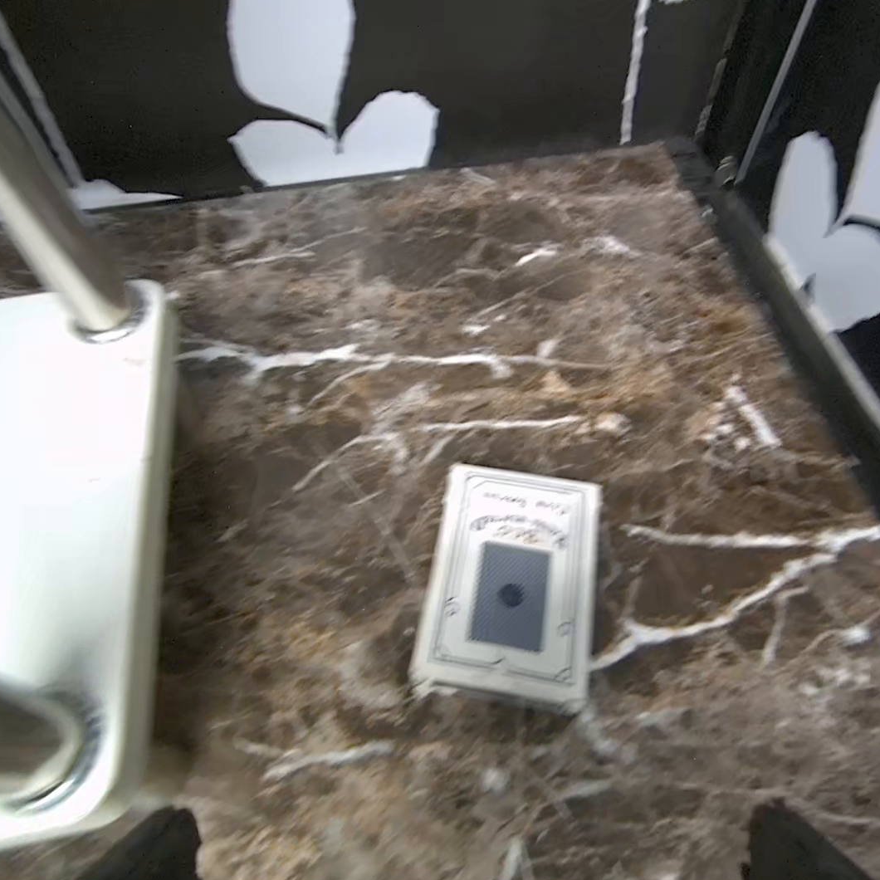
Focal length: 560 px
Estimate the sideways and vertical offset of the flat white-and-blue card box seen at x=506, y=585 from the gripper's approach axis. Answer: right by 16 mm / down by 37 mm
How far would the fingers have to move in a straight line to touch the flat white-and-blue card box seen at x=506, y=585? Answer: roughly 131 mm
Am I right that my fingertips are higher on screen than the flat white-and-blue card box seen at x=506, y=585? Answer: no
